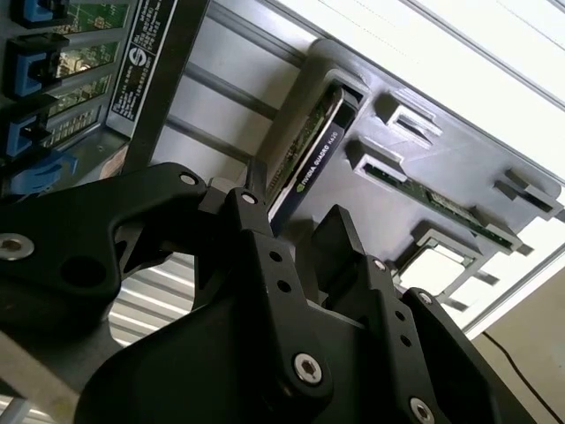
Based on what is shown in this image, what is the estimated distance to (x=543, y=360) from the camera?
1.720m

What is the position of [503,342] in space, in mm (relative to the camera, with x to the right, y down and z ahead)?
(1063, 626, 1654)

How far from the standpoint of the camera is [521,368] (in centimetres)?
175.0

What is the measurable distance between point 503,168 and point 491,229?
0.045 metres

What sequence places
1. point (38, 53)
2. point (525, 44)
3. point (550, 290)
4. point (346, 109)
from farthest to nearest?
1. point (550, 290)
2. point (525, 44)
3. point (346, 109)
4. point (38, 53)

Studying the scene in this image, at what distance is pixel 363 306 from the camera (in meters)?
0.103

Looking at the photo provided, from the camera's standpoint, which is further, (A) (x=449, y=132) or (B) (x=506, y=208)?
(B) (x=506, y=208)

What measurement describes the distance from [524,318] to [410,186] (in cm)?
174.6

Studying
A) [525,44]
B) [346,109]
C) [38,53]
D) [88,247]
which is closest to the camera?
[88,247]

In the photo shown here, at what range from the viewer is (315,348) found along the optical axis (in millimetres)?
67

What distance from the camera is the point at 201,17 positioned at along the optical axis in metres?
0.201

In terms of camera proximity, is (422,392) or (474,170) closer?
(422,392)

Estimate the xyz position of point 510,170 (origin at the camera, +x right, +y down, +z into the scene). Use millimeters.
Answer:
(166, -30, 251)

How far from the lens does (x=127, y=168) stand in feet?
0.804

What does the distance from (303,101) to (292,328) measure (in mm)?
183

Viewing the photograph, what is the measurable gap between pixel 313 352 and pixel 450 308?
0.319 meters

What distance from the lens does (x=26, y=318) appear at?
60 mm

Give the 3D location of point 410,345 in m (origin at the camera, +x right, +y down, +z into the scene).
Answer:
(0.032, 0.033, 0.085)

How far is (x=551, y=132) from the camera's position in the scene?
0.243m

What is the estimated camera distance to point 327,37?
21.7cm

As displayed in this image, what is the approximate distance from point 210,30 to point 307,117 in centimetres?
8.7

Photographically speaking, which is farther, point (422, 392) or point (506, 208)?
point (506, 208)

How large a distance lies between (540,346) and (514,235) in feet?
6.188
